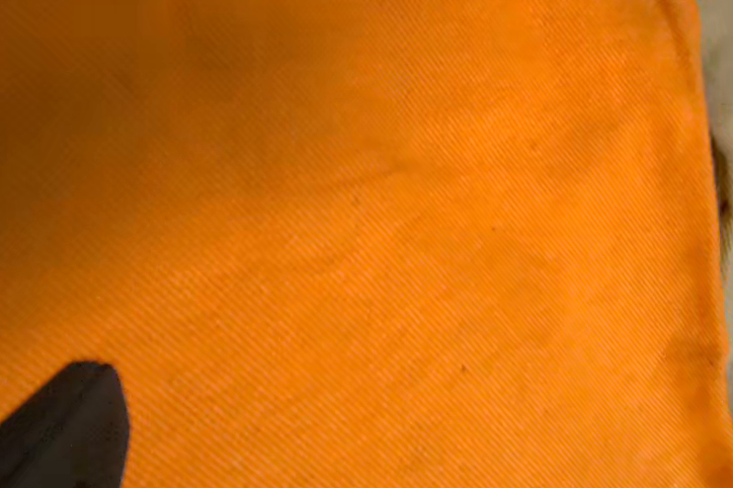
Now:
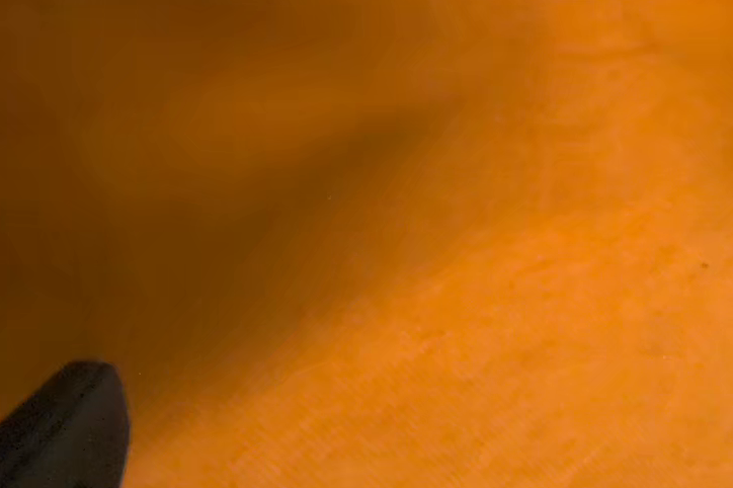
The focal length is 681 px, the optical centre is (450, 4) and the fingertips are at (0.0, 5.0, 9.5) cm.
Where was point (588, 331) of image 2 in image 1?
[344, 459]
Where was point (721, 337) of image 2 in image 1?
[485, 435]
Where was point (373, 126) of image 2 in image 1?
[85, 301]
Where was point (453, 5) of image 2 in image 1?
[176, 158]
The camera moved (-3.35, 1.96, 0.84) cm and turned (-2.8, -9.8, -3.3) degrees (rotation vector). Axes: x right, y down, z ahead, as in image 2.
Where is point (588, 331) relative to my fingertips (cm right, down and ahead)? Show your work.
In image 1: (344, 459)
Lens distortion: small
With the camera's turn undone = (344, 459) rotated by (2.8, 9.8, 3.3) degrees = (439, 403)
Disparity in x = 439 - 588 = -149 px
Pixels from centre = 439 - 450 = -11 px
Depth = (focal length * move right - pixels from centre * move ahead) / disparity = (681 * (-3.35) - (-11) * 0.84) / (-149) = (-2281.35 - (-9.24)) / (-149) = -2272.11 / (-149) = 15.2 cm
Right of the camera: about 3.1 cm
Down from the camera: about 6.8 cm
From the fingertips = (right, down, depth) - fingertips = (3.1, 6.8, 15.2) - (0.0, 5.0, 9.5) = (3.1, 1.8, 5.7) cm
Would the fingertips close on that exact spot? no
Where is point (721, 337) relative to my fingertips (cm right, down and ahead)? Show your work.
In image 1: (485, 435)
Lens distortion: small
With the camera's turn undone = (485, 435) rotated by (2.8, 9.8, 3.3) degrees = (577, 402)
Disparity in x = 577 - 721 = -144 px
Pixels from centre = 577 - 450 = 127 px
Depth = (focal length * move right - pixels from centre * move ahead) / disparity = (681 * (-3.35) - 127 * 0.84) / (-144) = (-2281.35 - 106.68) / (-144) = -2388.03 / (-144) = 16.6 cm
Right of the camera: about 6.6 cm
Down from the camera: about 7.6 cm
From the fingertips = (right, down, depth) - fingertips = (6.6, 7.6, 16.6) - (0.0, 5.0, 9.5) = (6.6, 2.6, 7.1) cm
Would the fingertips close on that exact spot? no
